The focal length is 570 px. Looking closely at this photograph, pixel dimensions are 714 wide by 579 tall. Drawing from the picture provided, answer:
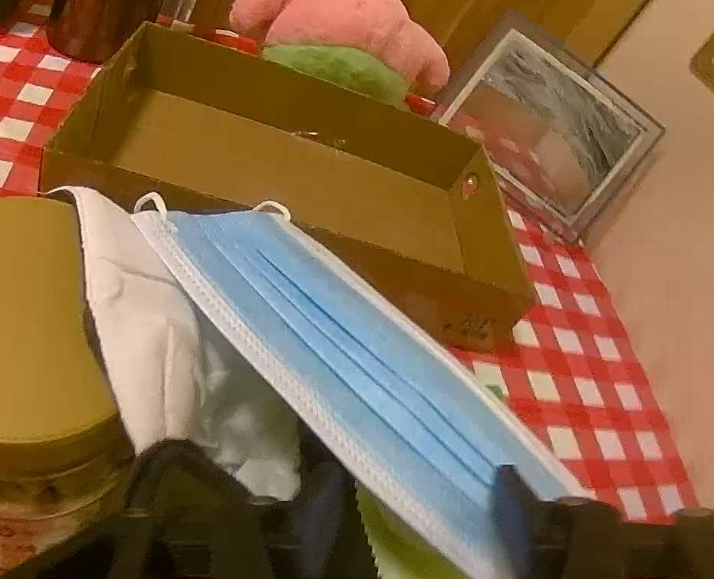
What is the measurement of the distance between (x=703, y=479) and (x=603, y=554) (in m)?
0.465

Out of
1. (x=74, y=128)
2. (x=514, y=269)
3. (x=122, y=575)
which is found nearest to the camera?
(x=122, y=575)

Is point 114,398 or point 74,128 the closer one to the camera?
point 114,398

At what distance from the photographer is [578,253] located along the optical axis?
2.029ft

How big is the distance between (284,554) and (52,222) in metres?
0.139

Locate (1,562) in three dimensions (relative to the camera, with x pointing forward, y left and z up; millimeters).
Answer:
(172, 141, -100)

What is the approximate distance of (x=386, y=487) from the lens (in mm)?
141

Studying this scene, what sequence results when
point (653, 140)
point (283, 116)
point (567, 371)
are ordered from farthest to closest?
point (653, 140)
point (283, 116)
point (567, 371)

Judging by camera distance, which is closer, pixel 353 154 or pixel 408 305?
pixel 408 305

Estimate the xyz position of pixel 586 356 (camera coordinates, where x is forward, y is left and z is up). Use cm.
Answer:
(48.9, -20.8, -5.9)

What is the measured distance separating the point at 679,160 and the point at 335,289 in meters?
0.508

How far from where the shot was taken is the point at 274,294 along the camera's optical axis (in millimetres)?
187

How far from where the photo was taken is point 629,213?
0.601 metres

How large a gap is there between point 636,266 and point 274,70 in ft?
1.389

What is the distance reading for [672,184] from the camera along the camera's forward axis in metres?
0.547

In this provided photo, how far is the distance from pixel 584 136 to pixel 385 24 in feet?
0.803

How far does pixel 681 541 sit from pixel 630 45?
74.7 cm

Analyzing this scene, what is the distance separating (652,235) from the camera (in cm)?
56.1

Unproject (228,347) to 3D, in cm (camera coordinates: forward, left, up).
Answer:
(17.1, 3.9, -1.7)

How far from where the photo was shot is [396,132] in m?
0.526

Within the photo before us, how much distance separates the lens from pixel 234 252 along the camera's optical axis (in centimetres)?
19.3

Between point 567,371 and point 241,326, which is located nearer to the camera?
point 241,326

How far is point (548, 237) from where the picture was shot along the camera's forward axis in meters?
0.611
